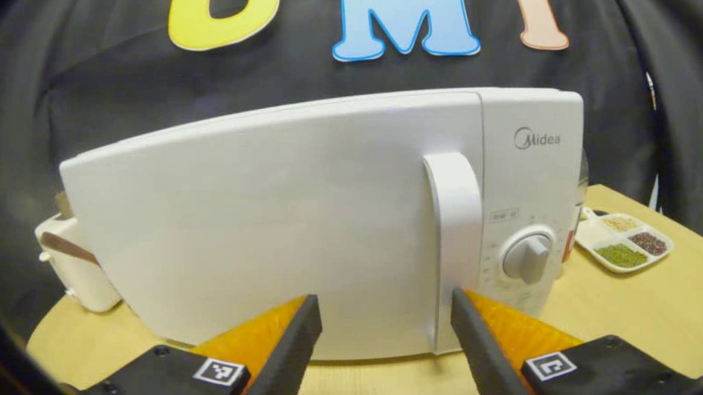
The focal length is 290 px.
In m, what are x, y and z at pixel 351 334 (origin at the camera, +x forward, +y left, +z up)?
(0.203, 0.002, -0.124)

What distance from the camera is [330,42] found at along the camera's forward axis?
1.755ft

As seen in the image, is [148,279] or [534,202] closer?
[534,202]

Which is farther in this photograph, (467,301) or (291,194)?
(291,194)

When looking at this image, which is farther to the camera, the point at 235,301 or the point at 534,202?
the point at 235,301

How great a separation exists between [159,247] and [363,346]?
0.18m

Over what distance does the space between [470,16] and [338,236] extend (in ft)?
2.29

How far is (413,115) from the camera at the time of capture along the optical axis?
13.9 centimetres

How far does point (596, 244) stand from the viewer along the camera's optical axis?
0.32 m

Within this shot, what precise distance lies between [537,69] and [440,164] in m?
0.69

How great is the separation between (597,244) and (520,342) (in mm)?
394

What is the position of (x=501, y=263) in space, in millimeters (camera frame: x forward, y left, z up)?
(176, -103, -55)

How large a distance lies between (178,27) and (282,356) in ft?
2.52

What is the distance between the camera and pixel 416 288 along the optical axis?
0.18 meters

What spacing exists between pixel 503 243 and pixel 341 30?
588 millimetres

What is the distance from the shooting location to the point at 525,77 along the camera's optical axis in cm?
56.3

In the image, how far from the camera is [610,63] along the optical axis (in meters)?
0.51

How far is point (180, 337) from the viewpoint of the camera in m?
0.23

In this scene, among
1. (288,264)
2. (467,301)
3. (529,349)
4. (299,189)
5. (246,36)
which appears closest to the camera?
(529,349)

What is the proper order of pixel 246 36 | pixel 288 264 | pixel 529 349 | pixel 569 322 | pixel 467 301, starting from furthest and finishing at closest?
pixel 246 36, pixel 569 322, pixel 288 264, pixel 467 301, pixel 529 349

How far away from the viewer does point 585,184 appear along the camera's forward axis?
0.803 feet

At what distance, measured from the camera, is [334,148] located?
146 millimetres

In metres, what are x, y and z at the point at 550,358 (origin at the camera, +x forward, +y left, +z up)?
(0.063, -0.063, -0.064)
